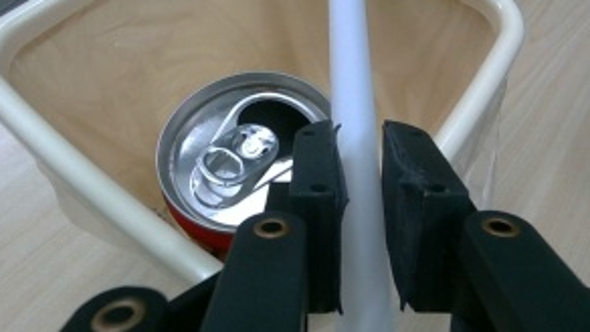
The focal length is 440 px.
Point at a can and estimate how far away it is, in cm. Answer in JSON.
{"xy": [229, 134], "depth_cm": 13.0}
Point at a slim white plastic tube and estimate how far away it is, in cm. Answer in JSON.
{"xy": [364, 322], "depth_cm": 8.0}
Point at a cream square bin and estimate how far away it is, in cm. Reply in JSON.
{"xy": [199, 9], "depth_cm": 22.8}
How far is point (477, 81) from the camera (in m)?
0.150
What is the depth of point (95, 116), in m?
0.204
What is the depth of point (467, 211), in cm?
7.5
